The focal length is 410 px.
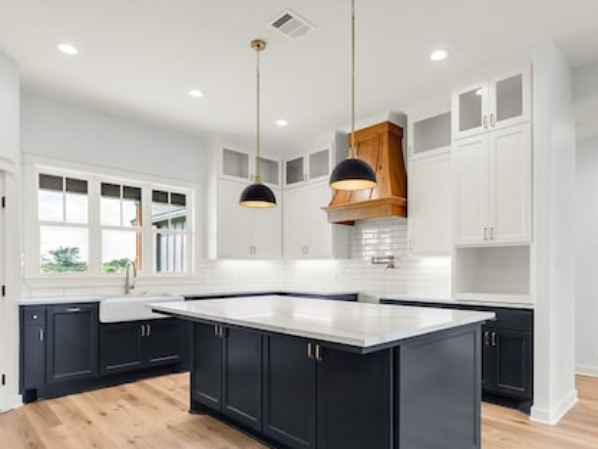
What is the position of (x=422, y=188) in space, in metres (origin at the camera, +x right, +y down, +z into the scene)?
(1.40, -0.39, 4.61)

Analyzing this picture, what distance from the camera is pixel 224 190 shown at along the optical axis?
18.9 ft

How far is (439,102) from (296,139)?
7.12ft

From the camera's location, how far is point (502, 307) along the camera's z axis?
3.52m

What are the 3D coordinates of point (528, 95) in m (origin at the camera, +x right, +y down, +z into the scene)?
(1.97, -1.09, 3.54)

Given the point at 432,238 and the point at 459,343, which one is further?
the point at 432,238

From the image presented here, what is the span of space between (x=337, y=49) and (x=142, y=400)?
3608mm

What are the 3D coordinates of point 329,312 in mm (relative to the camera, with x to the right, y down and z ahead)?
(206, 597, 2703)

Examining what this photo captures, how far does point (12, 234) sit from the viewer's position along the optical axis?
12.0ft

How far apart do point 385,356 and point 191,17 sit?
107 inches

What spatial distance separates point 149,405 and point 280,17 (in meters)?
3.41

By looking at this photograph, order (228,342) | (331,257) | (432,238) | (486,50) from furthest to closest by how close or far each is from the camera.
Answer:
1. (331,257)
2. (432,238)
3. (486,50)
4. (228,342)

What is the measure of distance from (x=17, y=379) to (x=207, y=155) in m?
3.50

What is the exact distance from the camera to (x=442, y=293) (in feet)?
15.5

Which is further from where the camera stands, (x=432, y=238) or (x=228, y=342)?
(x=432, y=238)

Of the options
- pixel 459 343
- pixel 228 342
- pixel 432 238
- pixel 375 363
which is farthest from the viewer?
pixel 432 238

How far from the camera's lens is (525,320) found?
3.37 meters

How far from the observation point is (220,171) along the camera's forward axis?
5.73m

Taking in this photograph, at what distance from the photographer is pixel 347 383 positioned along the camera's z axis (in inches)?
83.4

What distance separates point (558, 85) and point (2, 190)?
16.0 feet

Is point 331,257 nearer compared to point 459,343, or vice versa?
point 459,343

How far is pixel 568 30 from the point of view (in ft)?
10.6

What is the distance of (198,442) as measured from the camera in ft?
9.22
